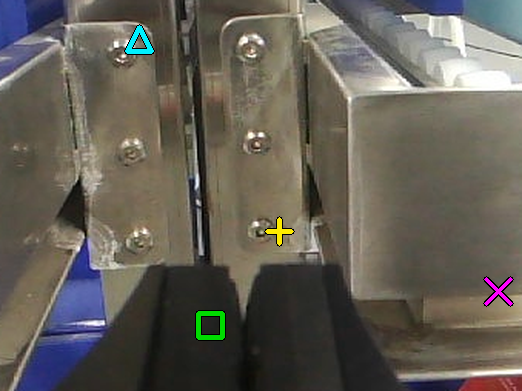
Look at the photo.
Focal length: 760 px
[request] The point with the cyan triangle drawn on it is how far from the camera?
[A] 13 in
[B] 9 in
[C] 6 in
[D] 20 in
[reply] [A] 13 in
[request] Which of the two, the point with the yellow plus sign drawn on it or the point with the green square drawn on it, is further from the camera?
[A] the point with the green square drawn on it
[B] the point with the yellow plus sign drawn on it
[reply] [B] the point with the yellow plus sign drawn on it
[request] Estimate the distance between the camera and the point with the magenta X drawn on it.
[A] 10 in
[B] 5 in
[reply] [A] 10 in
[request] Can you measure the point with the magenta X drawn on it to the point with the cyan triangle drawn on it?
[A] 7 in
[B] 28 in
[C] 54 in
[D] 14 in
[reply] [A] 7 in
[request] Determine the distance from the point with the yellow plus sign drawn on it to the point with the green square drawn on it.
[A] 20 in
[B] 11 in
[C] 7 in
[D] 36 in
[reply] [B] 11 in
